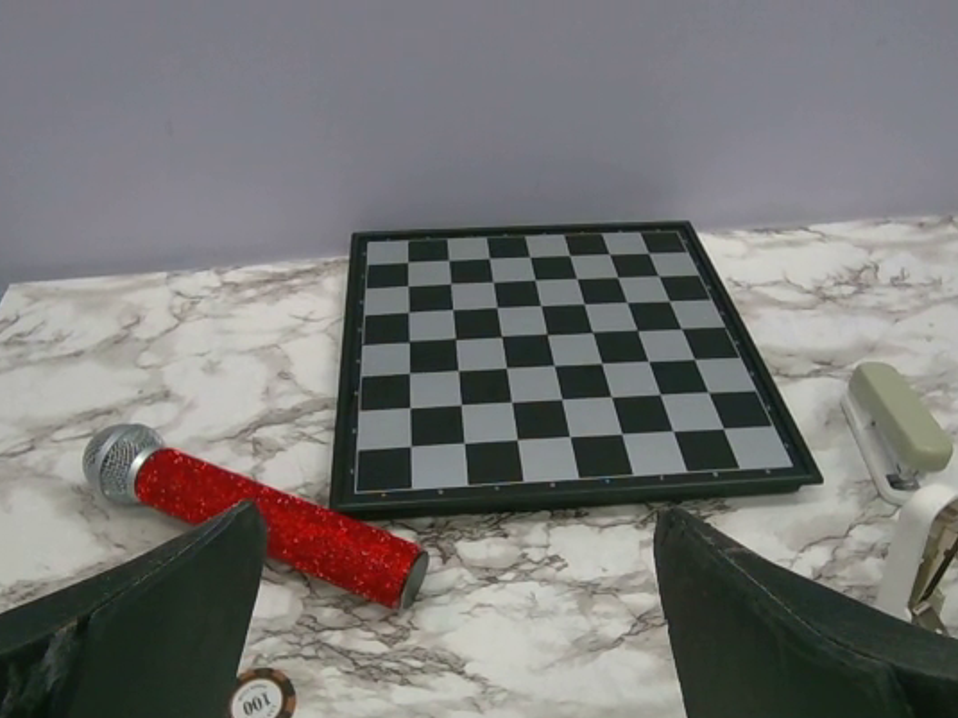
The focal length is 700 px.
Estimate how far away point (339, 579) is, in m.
0.398
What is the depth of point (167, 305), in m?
0.604
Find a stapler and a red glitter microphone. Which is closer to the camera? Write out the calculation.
Stapler: pixel (905, 446), depth: about 43.9 cm
Red glitter microphone: pixel (332, 547), depth: about 39.8 cm
Comparison: 39.8 < 43.9
Closer to the camera: red glitter microphone
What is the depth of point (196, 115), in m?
0.555
